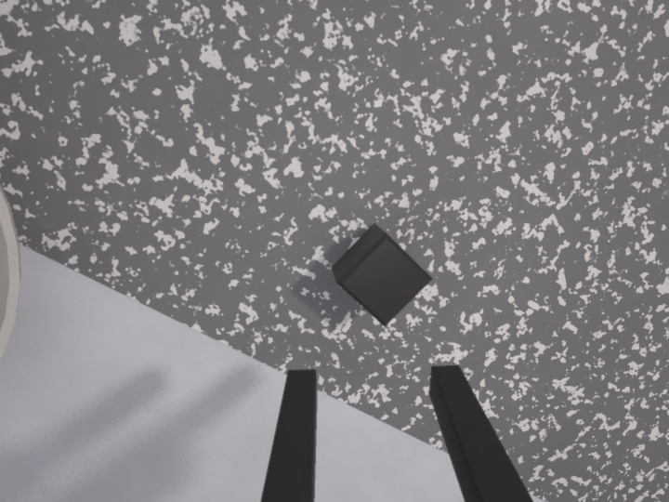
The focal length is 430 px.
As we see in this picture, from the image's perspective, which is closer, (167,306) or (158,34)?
(158,34)

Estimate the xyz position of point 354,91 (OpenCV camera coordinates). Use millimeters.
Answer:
(7, -60, 162)

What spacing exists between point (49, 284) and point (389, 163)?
0.460 ft

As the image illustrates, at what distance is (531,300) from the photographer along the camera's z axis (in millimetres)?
187

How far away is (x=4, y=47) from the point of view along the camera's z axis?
148 mm

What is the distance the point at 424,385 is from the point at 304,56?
5.66 inches

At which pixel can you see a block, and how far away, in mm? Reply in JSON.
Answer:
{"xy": [379, 274], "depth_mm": 152}

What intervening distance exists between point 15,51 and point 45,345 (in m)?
0.11

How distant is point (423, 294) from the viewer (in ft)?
0.60

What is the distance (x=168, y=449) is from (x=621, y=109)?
9.25 inches

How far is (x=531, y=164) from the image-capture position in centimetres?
17.4

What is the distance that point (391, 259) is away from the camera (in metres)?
0.15

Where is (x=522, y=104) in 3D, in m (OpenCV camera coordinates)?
(0.073, -0.057, 0.168)

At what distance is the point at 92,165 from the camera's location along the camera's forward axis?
0.522ft

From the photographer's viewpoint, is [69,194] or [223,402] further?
[223,402]

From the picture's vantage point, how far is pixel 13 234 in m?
0.13

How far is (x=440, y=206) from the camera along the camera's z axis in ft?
0.57
